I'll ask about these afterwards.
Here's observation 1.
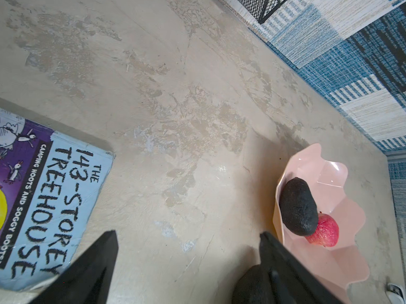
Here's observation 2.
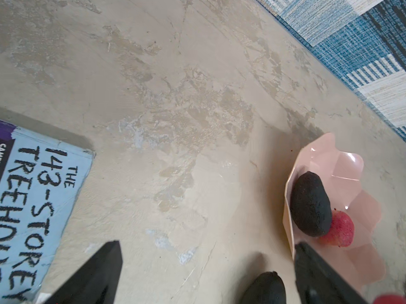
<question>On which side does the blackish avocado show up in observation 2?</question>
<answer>right</answer>
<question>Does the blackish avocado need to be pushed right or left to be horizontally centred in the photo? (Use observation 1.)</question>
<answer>left</answer>
